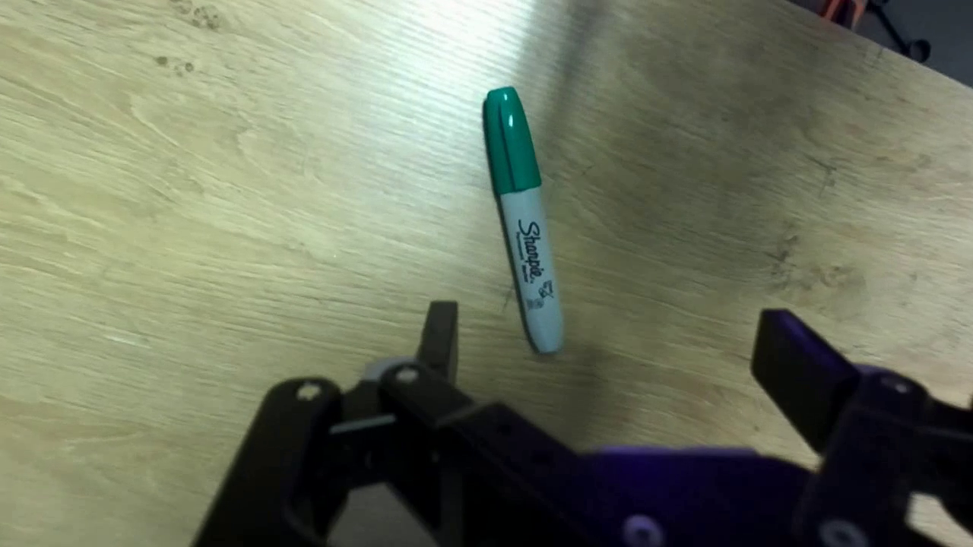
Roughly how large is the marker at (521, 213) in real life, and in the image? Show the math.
True size ≈ 14.1 cm
Edge pixels: (500, 88), (545, 353)
Apparent size = √((545 − 500)² + (353 − 88)²) = 269 px
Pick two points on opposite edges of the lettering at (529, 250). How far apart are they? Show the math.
True size ≈ 3.1 cm
Edge pixels: (528, 223), (532, 283)
Apparent size = √((532 − 528)² + (283 − 223)²) = 60 px
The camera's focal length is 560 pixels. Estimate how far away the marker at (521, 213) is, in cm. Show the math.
Distance = focal length × true size ÷ apparent size = 560 × 14.1 ÷ 269 = 29.4 cm
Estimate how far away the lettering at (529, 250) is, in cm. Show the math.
Distance = focal length × true size ÷ apparent size = 560 × 3.1 ÷ 60 = 28.9 cm
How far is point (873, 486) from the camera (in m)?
0.082
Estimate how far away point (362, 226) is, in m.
0.293
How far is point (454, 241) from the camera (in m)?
0.301
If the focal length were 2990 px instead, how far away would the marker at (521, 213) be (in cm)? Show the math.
Distance = focal length × true size ÷ apparent size = 2990 × 14.1 ÷ 269 = 156.7 cm
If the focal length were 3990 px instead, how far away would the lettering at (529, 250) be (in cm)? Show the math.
Distance = focal length × true size ÷ apparent size = 3990 × 3.1 ÷ 60 = 206.2 cm
